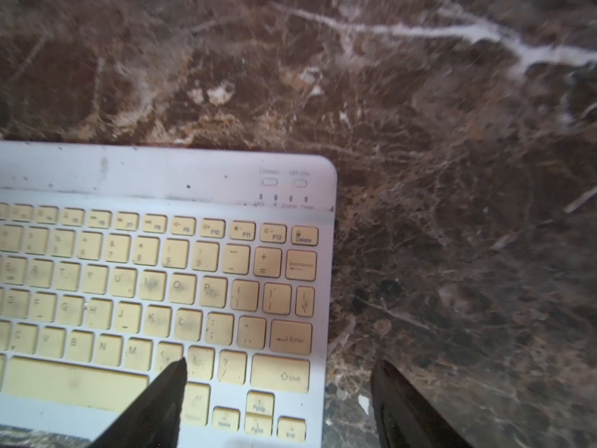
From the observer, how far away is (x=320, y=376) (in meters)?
0.122

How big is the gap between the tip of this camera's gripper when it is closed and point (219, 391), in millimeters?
49

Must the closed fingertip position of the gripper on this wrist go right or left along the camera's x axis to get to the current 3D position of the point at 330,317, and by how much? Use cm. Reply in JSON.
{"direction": "right", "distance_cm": 2.3}

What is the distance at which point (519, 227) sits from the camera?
138mm

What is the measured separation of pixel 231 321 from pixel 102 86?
0.157 meters

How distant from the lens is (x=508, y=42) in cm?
15.1

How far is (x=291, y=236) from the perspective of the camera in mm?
131

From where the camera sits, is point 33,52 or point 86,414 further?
point 33,52

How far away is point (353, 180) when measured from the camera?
14.0 cm

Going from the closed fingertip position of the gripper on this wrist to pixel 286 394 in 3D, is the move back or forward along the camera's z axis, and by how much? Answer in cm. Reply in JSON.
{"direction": "forward", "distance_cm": 2.7}

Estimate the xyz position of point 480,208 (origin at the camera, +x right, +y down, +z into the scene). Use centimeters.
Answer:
(9.3, -0.7, 13.9)

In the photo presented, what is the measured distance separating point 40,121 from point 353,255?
0.679 ft

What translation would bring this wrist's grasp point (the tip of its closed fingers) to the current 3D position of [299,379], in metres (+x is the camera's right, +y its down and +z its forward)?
(0.008, 0.018, 0.027)

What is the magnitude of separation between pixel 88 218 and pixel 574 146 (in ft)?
0.863

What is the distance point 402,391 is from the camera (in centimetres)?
7.7

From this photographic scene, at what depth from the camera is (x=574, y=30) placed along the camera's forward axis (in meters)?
0.151

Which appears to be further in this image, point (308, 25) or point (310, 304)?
point (308, 25)

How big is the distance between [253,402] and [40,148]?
7.11 inches

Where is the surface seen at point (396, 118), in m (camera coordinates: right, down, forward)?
(0.053, -0.054, 0.145)

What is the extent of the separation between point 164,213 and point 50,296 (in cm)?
7.6

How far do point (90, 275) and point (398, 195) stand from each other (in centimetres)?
17.2

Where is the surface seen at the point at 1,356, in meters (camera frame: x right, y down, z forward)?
(-0.164, 0.068, 0.122)

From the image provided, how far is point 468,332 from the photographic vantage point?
0.131 m

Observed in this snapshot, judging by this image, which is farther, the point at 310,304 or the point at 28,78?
the point at 28,78

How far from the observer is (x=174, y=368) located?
81mm
